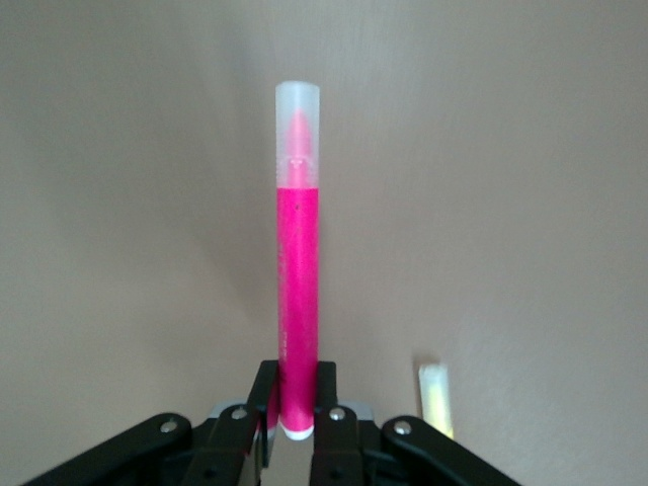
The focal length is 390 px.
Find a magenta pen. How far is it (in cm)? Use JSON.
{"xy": [298, 98], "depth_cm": 12.6}
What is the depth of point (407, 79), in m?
0.21
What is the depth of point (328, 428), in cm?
11.0
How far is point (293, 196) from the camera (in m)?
0.13
